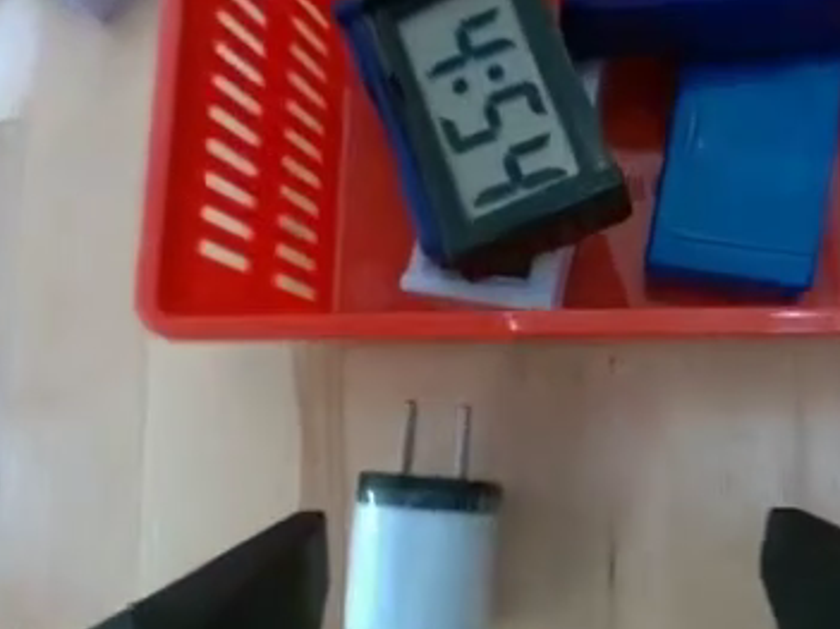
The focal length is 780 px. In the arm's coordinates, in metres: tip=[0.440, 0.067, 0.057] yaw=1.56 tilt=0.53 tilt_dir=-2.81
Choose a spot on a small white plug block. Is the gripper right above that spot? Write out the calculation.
Small white plug block: pixel (422, 558)
Where the gripper would land: (585, 531)
Gap right in the picture ≈ -0.030 m
Gap up in the picture ≈ -0.005 m
Picture right, in the arm's axes = (cos(yaw), sin(yaw)) = (cos(1.56), sin(1.56)) = (0.011, 1.000)
Picture up, in the arm's axes = (-sin(yaw), cos(yaw)) = (-1.000, 0.011)
Move = gap right * picture right + gap up * picture up = -0.030 * (0.011, 1.000) + (-0.005) * (-1.000, 0.011) = (0.005, -0.030) m
Goal = tip + move = (0.440, 0.067) + (0.005, -0.030) = (0.445, 0.037) m
Length of the move = sqrt(0.005^2 + (-0.030)^2) = 0.030 m
Lined up (within 0.02 m)? 0.030 >= 0.02, so no
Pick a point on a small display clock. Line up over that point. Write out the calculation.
Small display clock: pixel (482, 115)
Where the gripper would land: (585, 531)
Gap right in the picture ≈ -0.014 m
Gap up in the picture ≈ 0.076 m
Picture right, in the arm's axes = (cos(yaw), sin(yaw)) = (cos(1.56), sin(1.56)) = (0.011, 1.000)
Picture up, in the arm's axes = (-sin(yaw), cos(yaw)) = (-1.000, 0.011)
Move = gap right * picture right + gap up * picture up = -0.014 * (0.011, 1.000) + 0.076 * (-1.000, 0.011) = (-0.076, -0.013) m
Goal = tip + move = (0.440, 0.067) + (-0.076, -0.013) = (0.364, 0.054) m
Length of the move = sqrt((-0.076)^2 + (-0.013)^2) = 0.077 m
Lined up already (within 0.02 m)? 0.077 >= 0.02, so no
